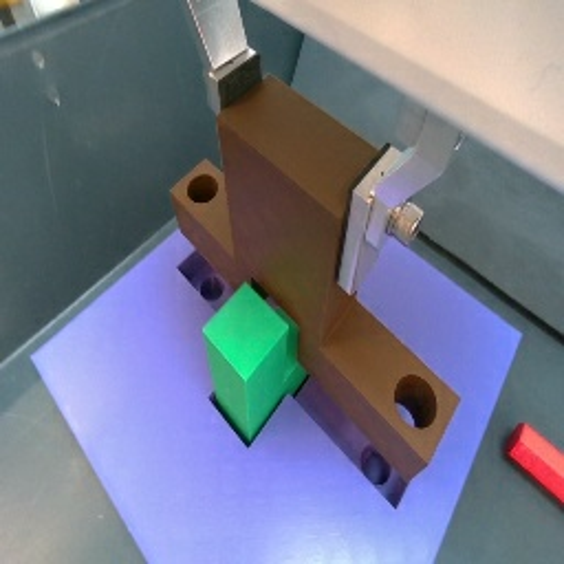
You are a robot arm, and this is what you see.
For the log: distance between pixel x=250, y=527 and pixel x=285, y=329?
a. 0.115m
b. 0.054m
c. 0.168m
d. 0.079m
d

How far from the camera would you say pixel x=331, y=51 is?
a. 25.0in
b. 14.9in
b

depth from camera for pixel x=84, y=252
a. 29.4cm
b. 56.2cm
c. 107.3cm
a

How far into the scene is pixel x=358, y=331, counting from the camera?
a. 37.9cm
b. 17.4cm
b

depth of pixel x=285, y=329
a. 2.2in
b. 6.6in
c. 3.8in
b

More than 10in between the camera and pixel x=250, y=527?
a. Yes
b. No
b

